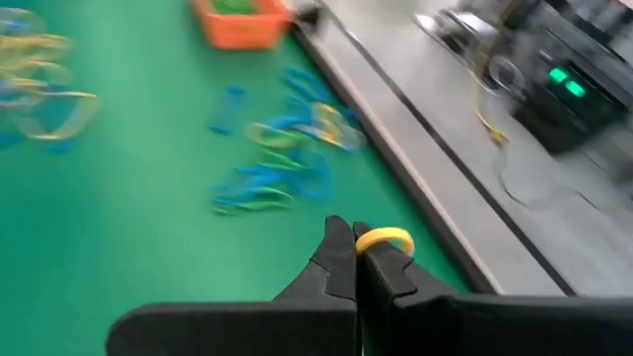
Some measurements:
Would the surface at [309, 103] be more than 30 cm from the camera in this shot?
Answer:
yes
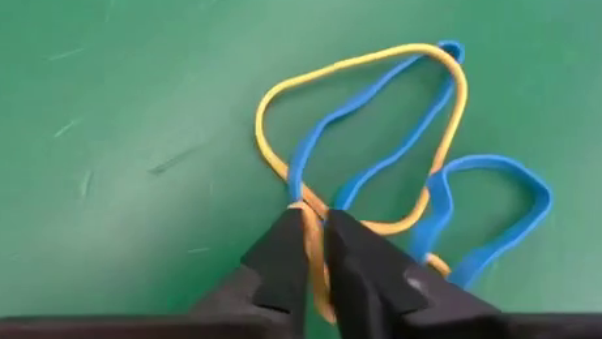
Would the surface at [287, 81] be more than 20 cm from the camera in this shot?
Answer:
no
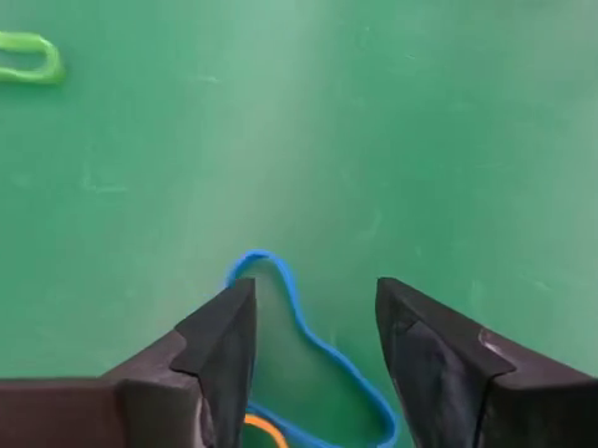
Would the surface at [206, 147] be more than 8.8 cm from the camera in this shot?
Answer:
yes
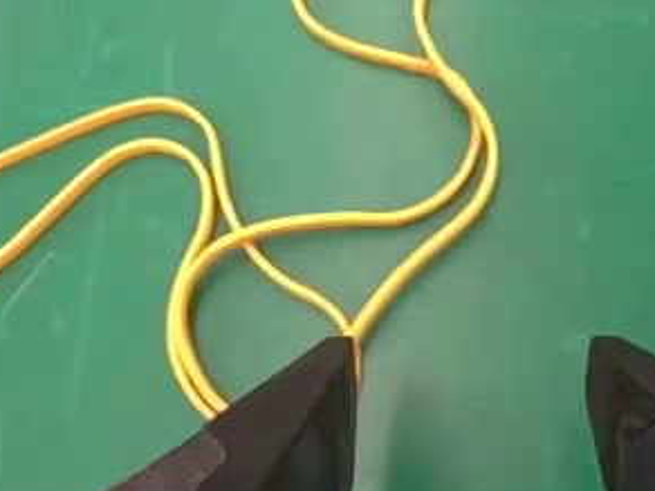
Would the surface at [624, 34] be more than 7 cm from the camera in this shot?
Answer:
yes
